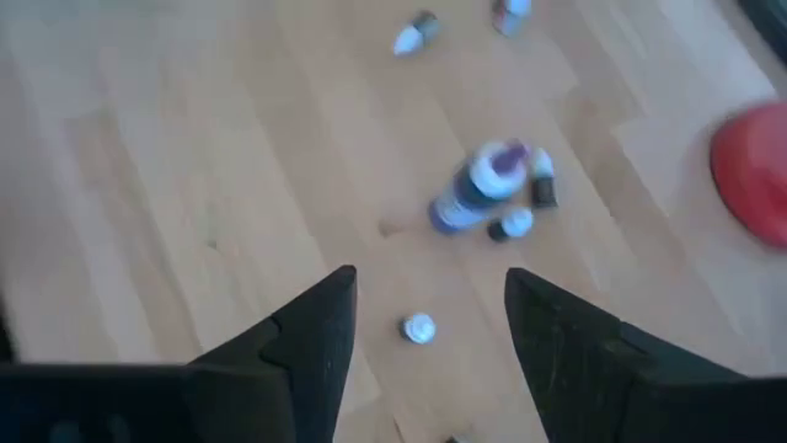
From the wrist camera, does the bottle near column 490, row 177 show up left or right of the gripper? Right.
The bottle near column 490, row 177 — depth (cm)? About 22.1 centimeters.
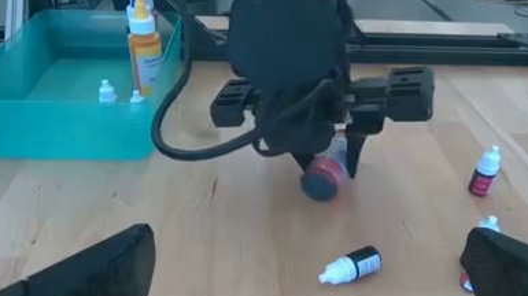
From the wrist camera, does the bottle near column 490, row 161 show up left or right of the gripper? Right.
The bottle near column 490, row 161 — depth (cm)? About 39.9 centimeters.
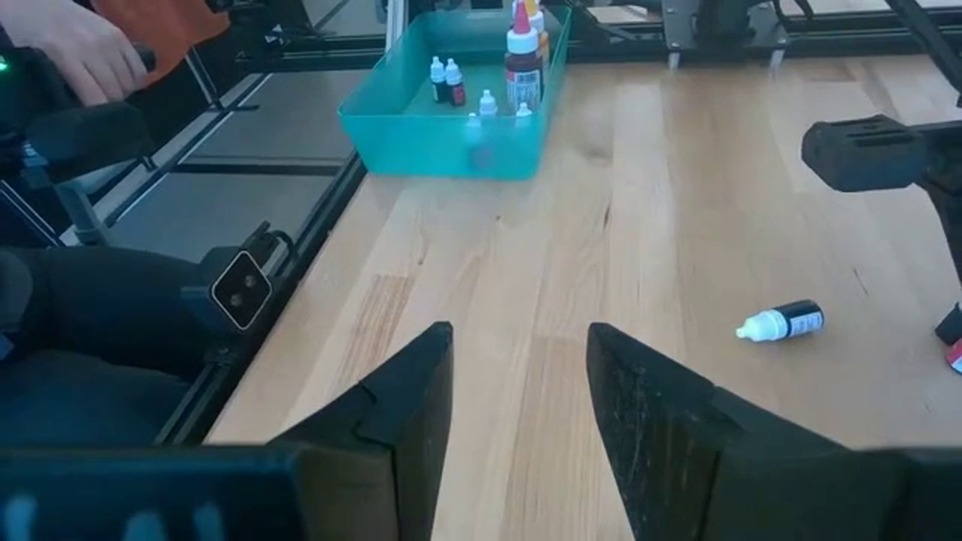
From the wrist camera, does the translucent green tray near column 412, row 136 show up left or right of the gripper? Left.
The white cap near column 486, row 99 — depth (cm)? About 46.4 centimeters.
